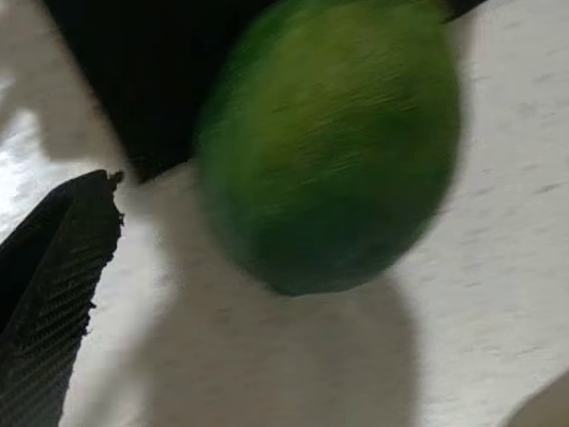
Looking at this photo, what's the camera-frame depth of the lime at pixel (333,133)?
144 millimeters
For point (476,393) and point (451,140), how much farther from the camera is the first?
104 millimeters
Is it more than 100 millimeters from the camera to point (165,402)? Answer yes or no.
yes
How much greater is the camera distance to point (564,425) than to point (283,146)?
137 millimeters
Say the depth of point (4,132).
165 millimeters
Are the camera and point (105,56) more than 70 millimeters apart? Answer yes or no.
yes
